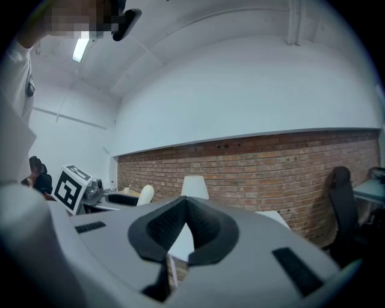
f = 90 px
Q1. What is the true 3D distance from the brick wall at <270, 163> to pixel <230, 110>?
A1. approx. 57.4 centimeters

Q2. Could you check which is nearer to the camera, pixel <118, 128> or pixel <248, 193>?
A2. pixel <248, 193>

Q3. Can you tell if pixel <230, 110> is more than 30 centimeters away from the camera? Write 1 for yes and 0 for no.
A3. 1

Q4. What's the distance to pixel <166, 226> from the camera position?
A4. approx. 7.3 centimeters

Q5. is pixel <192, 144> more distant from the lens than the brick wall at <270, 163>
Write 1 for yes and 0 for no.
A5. 1

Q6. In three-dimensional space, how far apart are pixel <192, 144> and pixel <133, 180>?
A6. approx. 124.9 centimeters

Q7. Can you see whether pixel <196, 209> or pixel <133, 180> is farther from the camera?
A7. pixel <133, 180>

